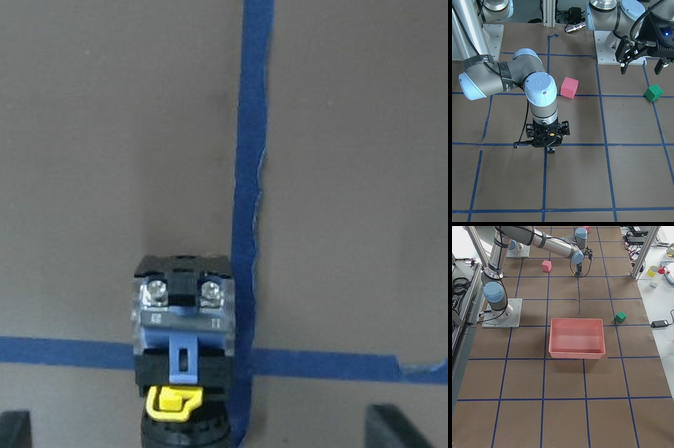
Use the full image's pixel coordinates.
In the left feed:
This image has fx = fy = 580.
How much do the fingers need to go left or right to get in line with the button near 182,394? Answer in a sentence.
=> With respect to the gripper tips, the lateral displacement of the button near 182,394 is 0.3 centimeters left.
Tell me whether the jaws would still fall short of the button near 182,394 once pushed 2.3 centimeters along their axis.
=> No
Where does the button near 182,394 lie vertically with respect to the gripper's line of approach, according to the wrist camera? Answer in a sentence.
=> In the gripper's frame, the button near 182,394's up/down displacement from the approach line is 0.4 centimeters up.
